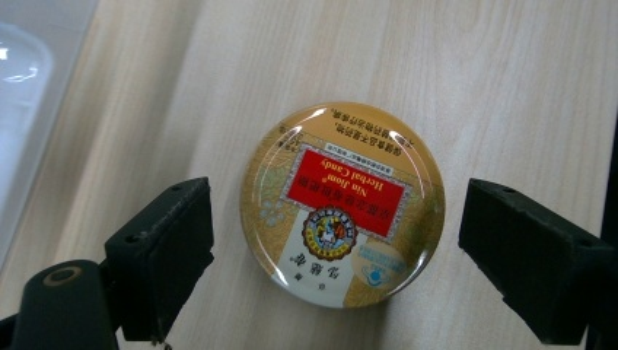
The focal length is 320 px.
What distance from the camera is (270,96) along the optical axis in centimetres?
13.7

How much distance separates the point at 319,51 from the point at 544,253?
111 millimetres

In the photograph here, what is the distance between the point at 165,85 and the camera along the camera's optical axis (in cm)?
13.7

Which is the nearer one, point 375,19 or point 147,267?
point 147,267

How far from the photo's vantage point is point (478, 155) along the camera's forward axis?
0.14 meters

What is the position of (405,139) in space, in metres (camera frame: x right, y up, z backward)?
(0.034, 0.013, -0.111)

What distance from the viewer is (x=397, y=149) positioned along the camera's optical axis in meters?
0.11

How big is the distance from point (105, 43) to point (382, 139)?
12.7 cm

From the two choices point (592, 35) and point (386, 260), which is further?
point (592, 35)

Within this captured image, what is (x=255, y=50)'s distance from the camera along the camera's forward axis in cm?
13.9

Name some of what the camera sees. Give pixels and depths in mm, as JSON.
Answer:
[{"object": "red label", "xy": [343, 204], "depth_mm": 109}]

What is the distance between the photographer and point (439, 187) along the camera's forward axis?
11.0 cm

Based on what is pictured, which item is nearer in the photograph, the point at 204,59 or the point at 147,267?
the point at 147,267

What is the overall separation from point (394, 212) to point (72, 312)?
89 mm

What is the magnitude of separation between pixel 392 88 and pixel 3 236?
174 millimetres

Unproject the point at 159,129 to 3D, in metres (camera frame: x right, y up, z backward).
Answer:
(-0.064, 0.020, -0.135)

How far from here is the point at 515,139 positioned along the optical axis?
0.447 feet

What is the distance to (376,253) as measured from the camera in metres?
0.11
